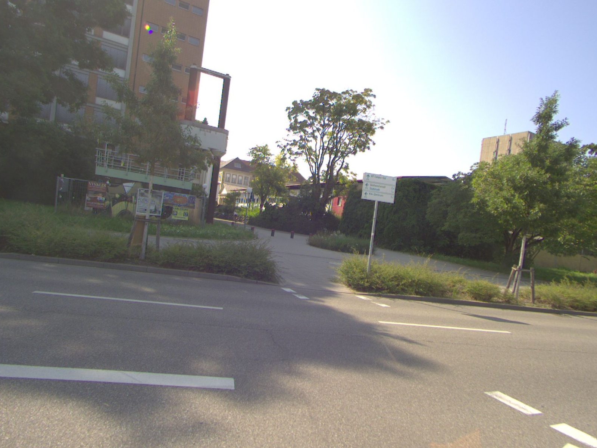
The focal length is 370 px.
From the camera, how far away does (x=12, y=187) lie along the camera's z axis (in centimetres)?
2634

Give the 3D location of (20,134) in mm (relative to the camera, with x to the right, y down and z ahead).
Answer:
(-13607, -4204, 17866)

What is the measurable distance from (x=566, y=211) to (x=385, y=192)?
253 inches

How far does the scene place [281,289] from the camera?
30.1 feet

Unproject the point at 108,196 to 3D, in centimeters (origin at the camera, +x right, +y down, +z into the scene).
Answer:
(-972, -135, 1862)

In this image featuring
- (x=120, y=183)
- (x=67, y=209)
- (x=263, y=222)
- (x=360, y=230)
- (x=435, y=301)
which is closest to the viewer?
(x=435, y=301)

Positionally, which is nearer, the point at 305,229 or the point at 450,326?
the point at 450,326

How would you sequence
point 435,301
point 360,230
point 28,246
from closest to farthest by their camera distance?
point 28,246
point 435,301
point 360,230

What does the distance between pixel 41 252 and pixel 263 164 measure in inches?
1546

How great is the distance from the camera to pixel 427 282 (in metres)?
11.1

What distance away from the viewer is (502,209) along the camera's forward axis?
12510 mm

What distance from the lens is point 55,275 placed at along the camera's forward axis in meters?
7.23

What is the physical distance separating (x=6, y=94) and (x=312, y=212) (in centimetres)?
3095

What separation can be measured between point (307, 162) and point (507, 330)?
42.6 meters

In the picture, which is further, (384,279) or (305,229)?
(305,229)

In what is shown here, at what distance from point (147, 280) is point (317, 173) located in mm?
36521

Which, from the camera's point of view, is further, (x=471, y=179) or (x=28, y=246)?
(x=471, y=179)

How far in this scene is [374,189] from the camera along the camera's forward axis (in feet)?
36.0

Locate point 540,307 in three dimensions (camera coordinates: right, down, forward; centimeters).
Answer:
(774, 256, 1186)

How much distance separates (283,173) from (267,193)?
11.6 feet

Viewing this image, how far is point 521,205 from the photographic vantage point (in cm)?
1220

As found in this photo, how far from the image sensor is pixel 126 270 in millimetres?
8916

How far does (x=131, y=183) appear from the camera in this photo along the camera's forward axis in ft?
62.3
